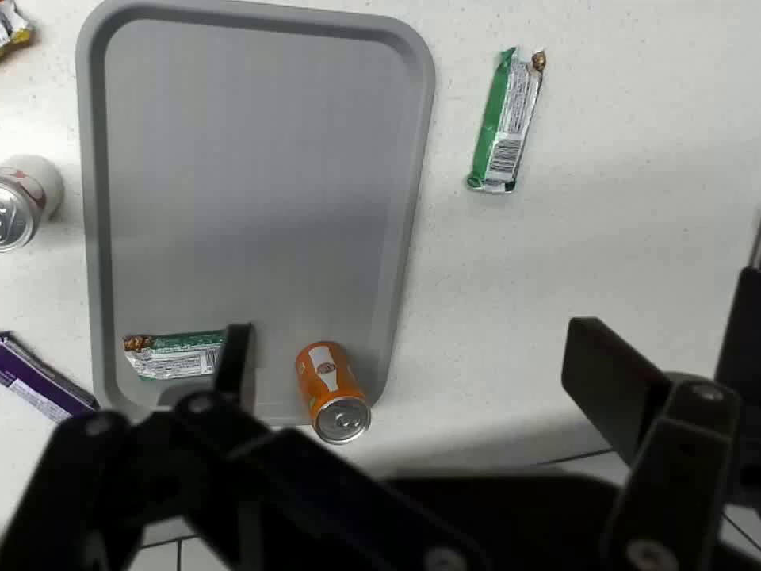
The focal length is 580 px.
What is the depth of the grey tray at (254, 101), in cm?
53.8
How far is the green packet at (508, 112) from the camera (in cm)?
52.0
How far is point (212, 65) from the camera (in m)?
0.494
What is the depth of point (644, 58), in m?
0.557
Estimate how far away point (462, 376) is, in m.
0.666
